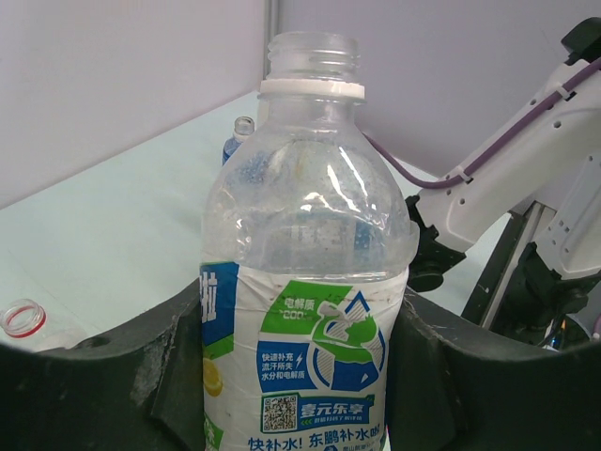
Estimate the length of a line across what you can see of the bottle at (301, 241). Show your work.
Actual span ≈ 6.2 cm
Edge pixels: (203, 241), (416, 241)
Apparent span = 416 - 203 = 213 px
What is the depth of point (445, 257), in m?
0.37
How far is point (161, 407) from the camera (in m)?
0.07
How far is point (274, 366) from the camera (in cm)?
9.3
